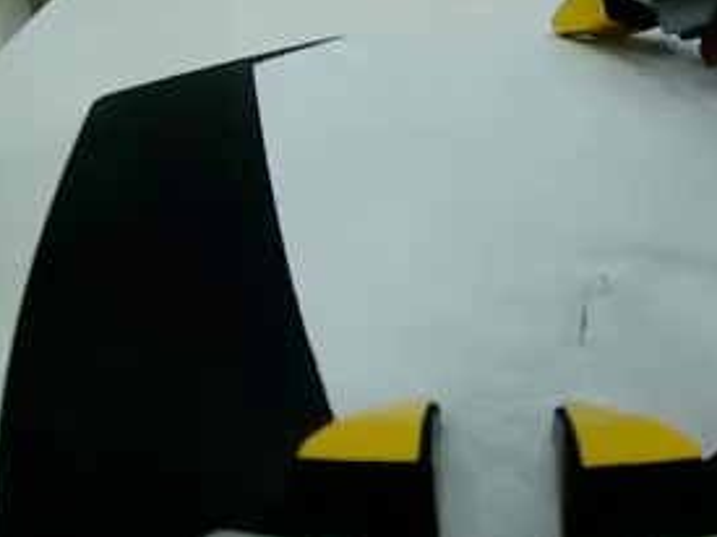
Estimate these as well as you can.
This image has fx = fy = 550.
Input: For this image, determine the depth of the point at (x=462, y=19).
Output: approximately 12.3 in
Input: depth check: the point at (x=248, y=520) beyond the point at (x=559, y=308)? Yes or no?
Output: no
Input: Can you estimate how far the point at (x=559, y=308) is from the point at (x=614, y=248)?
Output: approximately 1.2 in
